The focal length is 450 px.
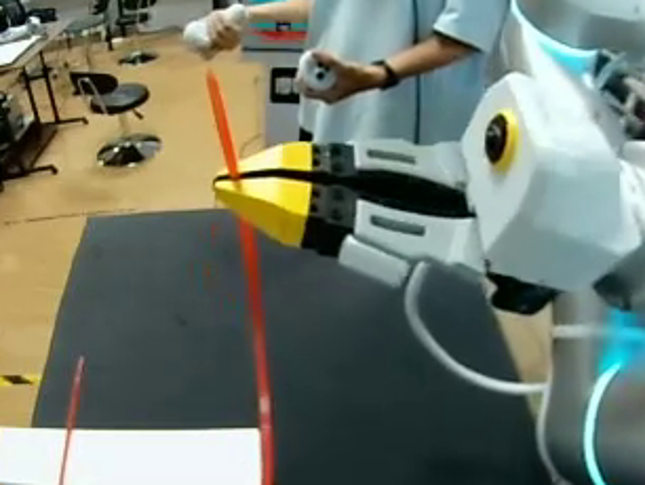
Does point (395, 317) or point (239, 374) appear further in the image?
point (395, 317)

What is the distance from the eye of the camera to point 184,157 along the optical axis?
7.736 ft

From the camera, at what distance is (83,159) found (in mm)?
2311

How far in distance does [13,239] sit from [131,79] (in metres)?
1.888

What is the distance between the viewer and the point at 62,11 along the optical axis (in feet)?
11.880

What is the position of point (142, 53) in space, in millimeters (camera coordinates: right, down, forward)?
(-1470, -1729, 3453)

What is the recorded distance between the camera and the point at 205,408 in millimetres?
510

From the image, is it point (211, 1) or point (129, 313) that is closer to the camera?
point (129, 313)

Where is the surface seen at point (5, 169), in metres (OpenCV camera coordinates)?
(-1.787, -0.528, 2.110)

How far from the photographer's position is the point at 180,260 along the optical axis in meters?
0.694

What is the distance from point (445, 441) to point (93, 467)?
0.421 m

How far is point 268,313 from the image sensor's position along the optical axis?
0.635 m

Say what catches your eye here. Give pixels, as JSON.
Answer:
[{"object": "thin red tape", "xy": [262, 395]}]

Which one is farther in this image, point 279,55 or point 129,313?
point 279,55

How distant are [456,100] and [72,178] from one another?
2110mm

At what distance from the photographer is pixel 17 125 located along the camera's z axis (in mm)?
2286

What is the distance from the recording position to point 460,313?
2.249ft

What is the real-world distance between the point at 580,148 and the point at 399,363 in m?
0.491
